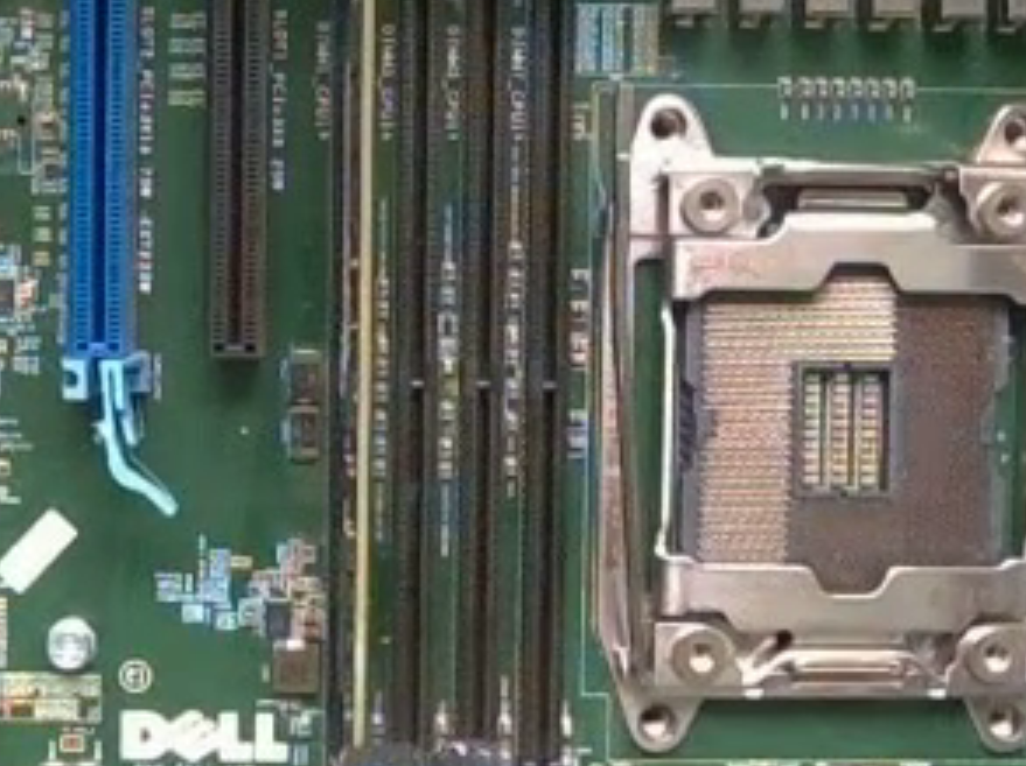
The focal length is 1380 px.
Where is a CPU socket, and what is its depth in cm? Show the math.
Location: (838, 341)
Opposite edges: (840, 166), (840, 697)
Span in pixels = 697 − 166 = 531 px
Real span ≈ 8.4 cm
Distance = focal length × real span ÷ span in pixels = 1380 × 8.4 ÷ 531 = 21.8 cm
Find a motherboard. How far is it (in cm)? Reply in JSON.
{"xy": [365, 61], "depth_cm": 19.0}
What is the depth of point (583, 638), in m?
0.219
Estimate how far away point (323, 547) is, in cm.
21.9
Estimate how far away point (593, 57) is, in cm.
21.7
